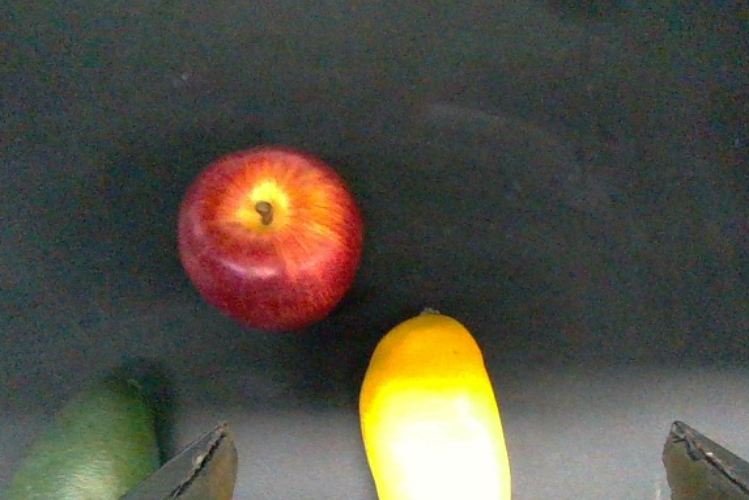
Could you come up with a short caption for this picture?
Fruit within the gripper's view

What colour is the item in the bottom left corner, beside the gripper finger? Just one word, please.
Green

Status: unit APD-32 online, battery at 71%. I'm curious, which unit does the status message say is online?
APD-32

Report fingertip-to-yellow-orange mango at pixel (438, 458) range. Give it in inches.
I estimate 4.2in.

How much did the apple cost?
The photo can't tell me what the apple cost.

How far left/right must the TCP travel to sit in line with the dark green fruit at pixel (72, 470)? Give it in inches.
I'd say 5.2in to the left.

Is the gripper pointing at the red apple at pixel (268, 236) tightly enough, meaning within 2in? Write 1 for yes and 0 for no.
0

